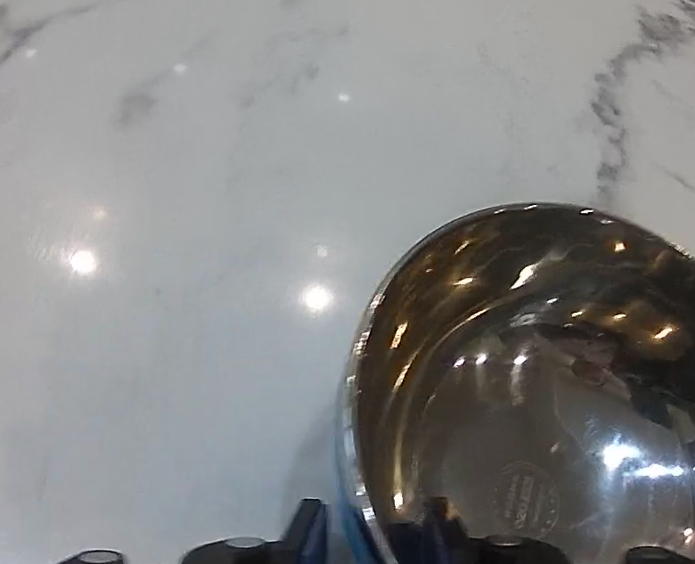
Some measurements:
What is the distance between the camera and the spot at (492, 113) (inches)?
11.7 in
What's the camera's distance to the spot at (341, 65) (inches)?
11.7 in
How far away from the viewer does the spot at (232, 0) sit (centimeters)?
31.5 cm
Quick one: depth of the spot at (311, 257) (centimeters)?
22.9 cm
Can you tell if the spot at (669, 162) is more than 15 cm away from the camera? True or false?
true
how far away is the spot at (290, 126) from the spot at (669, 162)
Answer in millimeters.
192 mm
